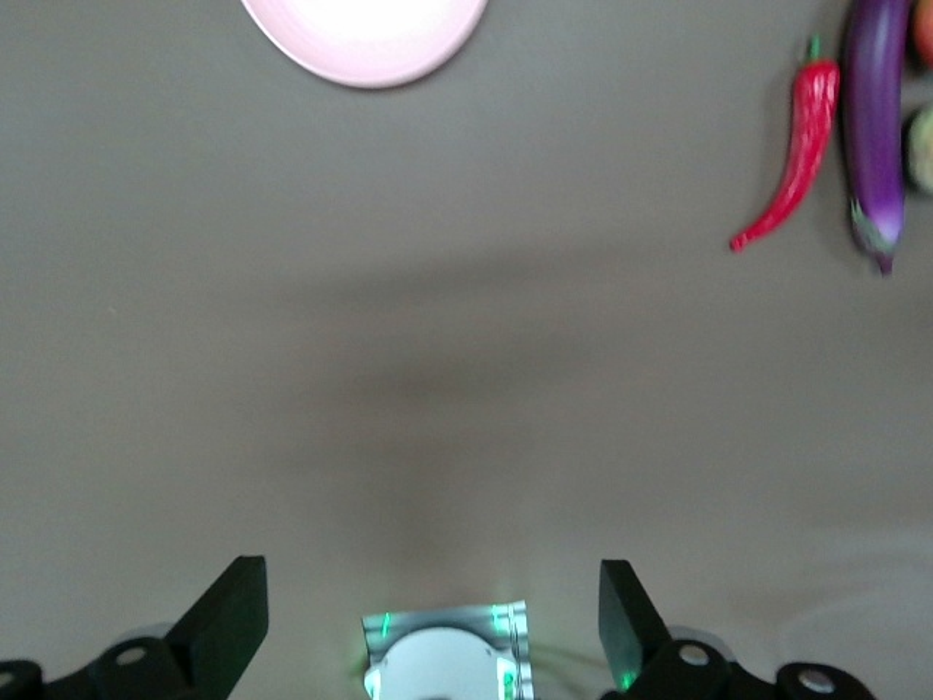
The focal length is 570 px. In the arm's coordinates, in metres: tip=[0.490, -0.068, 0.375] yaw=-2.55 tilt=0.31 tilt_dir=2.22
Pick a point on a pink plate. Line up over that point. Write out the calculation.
Pink plate: at (354, 43)
Spot straight below the gripper: (450, 263)
Offset right in the image ≈ -0.069 m
Offset up in the image ≈ 0.179 m
Image right, in the arm's axes = (cos(yaw), sin(yaw)) = (cos(-2.55), sin(-2.55)) = (-0.830, -0.558)
Image up, in the arm's axes = (-sin(yaw), cos(yaw)) = (0.558, -0.830)
Move = offset right · image right + offset up · image up = -0.069 · (-0.830, -0.558) + 0.179 · (0.558, -0.830) = (0.157, -0.110) m
Goal = tip + move = (0.490, -0.068) + (0.157, -0.110) = (0.647, -0.178) m
Distance to move = √(0.157² + (-0.110)²) = 0.192 m
Lined up to begin with (within 0.02 m)? 0.192 ≥ 0.02, so no
